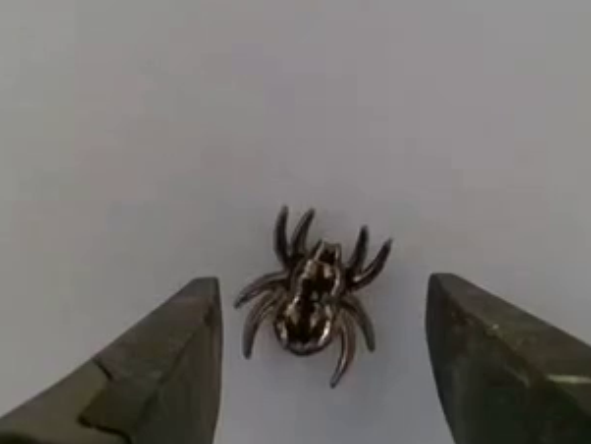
Work out how far the spot at pixel <242, 114> is from the camera's viewpoint. Use metres.
Answer:
0.131 meters
At what distance from the camera does the spot at pixel <279, 356> appear? Use metres.
Answer:
0.130 meters
Estimate how far the spot at pixel <95, 260> lies from the spot at pixel <462, 79> in the physical scene. Use metres.
Answer:
0.084 meters
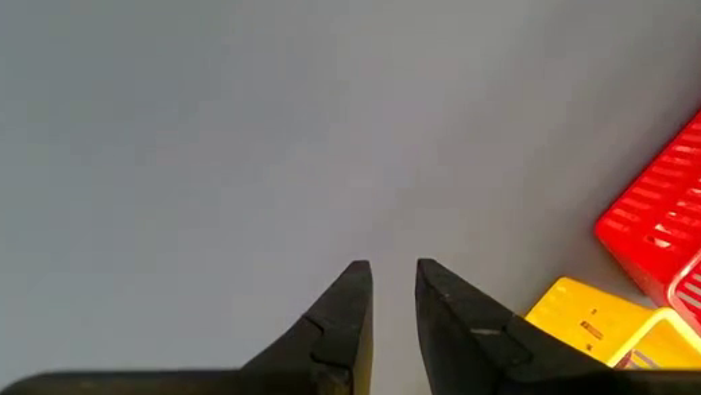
Work out how far the spot at pixel <508, 202> is from the camera's viewpoint. Use metres.
Answer:
0.209 meters
At what distance from the camera does the spot at pixel <100, 277> appear? Use metres.
Answer:
0.164 meters
Estimate how far the spot at pixel <263, 62> lies from the spot at pixel <47, 179> in the physical scene. Use metres.
Answer:
0.084 meters
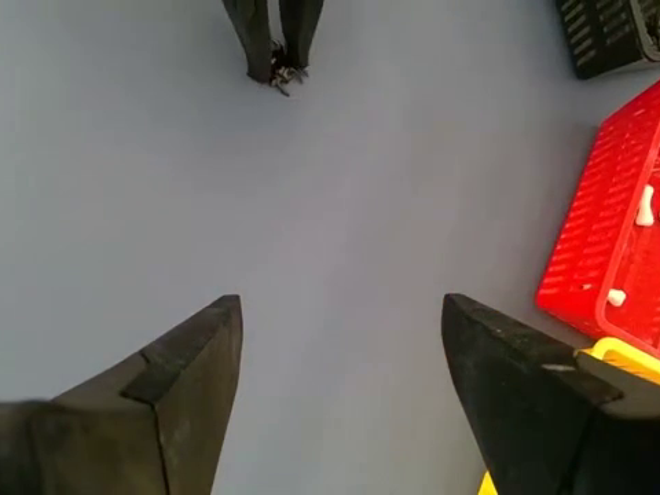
Work out how far the spot at pixel <283, 70> is from the camera's viewpoint. Use metres.
Answer:
0.233 meters
At what distance from the camera does the spot at pixel <605, 157> appear? Use metres.
Answer:
0.256 meters
Estimate how far the spot at pixel <509, 244> lies from the spot at pixel <316, 84> in the physical scene. Use metres.
Answer:
0.139 meters
